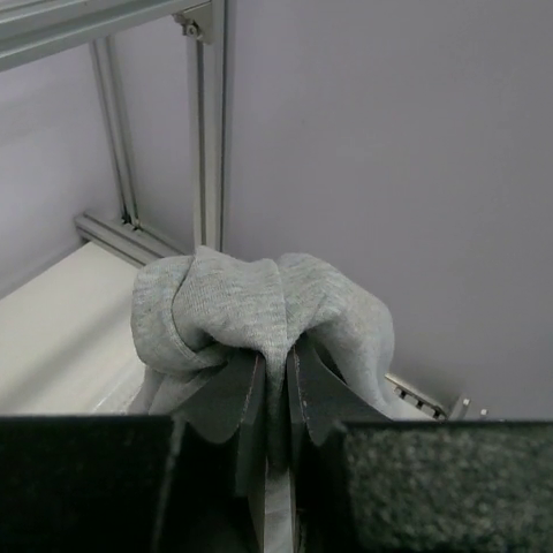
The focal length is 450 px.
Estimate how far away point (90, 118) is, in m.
0.774
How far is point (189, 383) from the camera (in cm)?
14.4
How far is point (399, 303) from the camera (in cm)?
68.8
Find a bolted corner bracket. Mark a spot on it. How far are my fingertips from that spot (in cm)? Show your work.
Where the fingertips would meet: at (278, 335), depth ≈ 14.9 cm
Bolted corner bracket: at (195, 20), depth ≈ 44.6 cm
Ahead = object depth − fingertip depth = 44.6 − 14.9 = 29.7 cm
Right of the fingertips ≈ -8.7 cm
Down from the fingertips ≈ -27.9 cm
Straight-line distance = √(ahead² + right² + down²) = √(29.7² + (-8.7)² + (-27.9)²) = 41.7 cm
